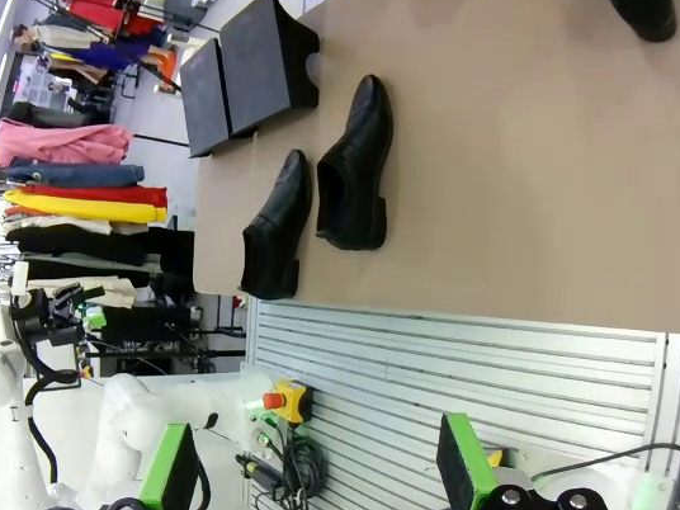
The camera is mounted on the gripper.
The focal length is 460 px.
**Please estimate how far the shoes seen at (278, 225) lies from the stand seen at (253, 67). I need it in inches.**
I get 13.0in.

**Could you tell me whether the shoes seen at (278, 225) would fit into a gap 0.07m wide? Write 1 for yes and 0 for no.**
0

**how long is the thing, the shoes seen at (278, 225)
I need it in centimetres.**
around 26.6cm

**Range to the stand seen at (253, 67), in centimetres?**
Maybe 82.2cm.

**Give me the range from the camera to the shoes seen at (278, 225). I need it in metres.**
It's about 0.786m away.

